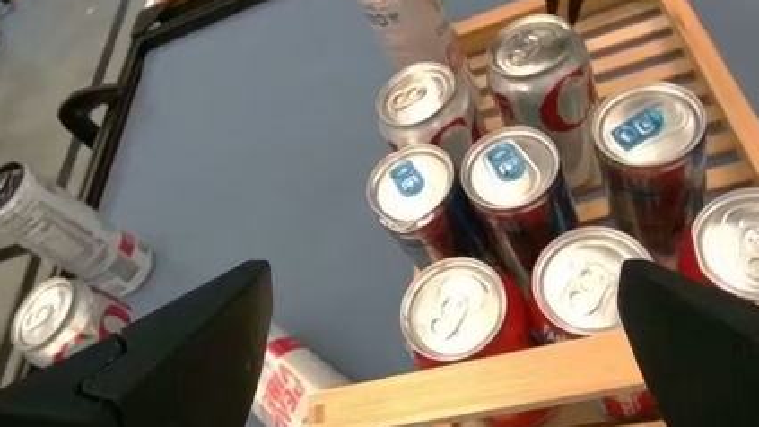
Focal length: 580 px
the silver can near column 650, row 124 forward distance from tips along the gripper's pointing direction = 18.3 cm
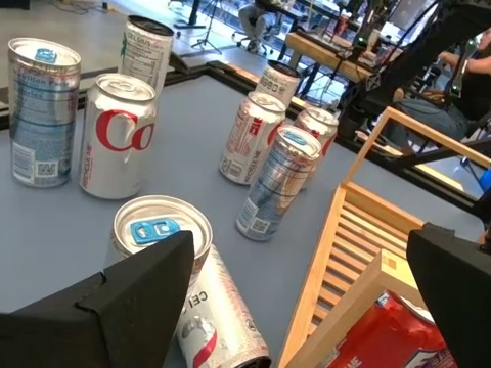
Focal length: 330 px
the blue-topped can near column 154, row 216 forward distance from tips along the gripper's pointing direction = 7.1 cm
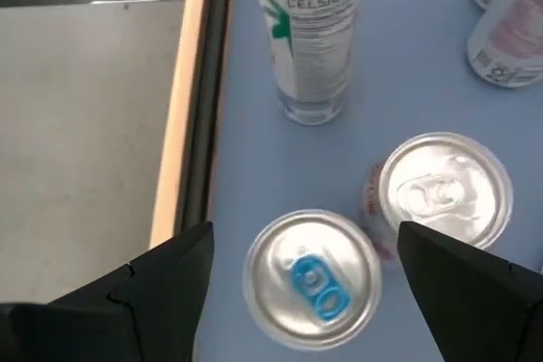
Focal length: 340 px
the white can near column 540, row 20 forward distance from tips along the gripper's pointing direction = 15.6 cm
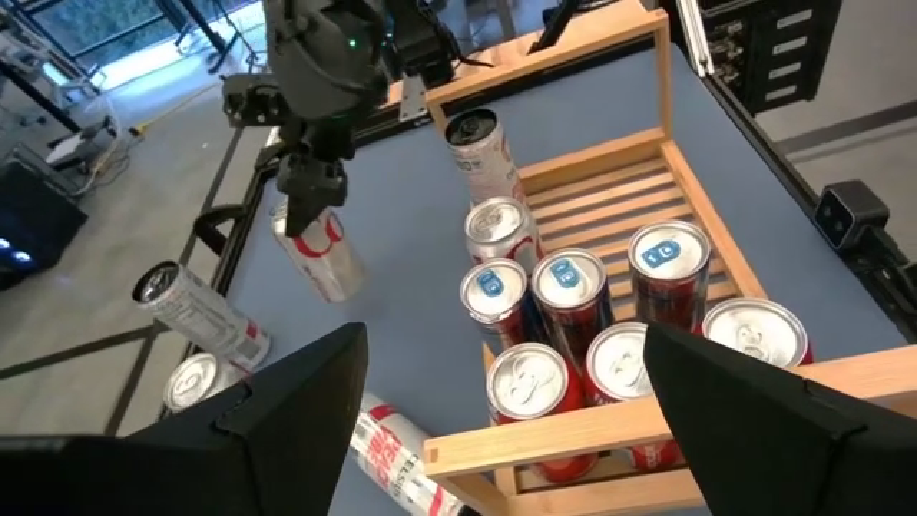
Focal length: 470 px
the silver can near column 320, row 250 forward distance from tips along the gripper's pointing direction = 35.8 cm
